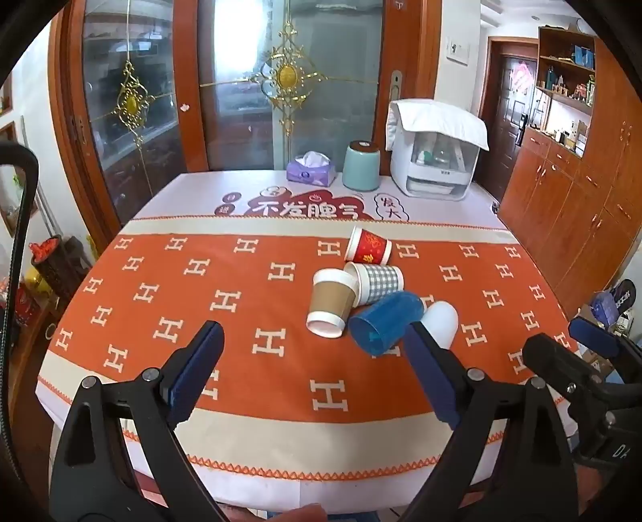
In the real world, the longest dimension of the brown paper cup near (335, 287) is about 10.5 cm.
To grasp the brown paper cup near (335, 287), the gripper must open about 6.1 cm.
Comparing the white appliance near (435, 140) and the translucent blue cup near (375, 329), the smaller distance from the camera belongs to the translucent blue cup.
